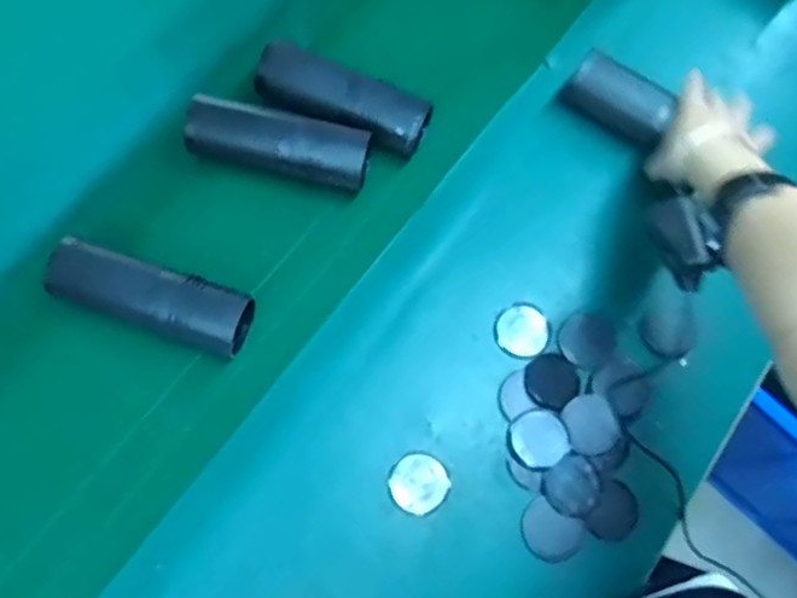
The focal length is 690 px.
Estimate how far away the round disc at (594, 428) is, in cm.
59.0
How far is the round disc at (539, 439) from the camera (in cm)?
58.7
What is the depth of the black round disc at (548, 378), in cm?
60.5
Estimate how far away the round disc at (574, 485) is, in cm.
57.7
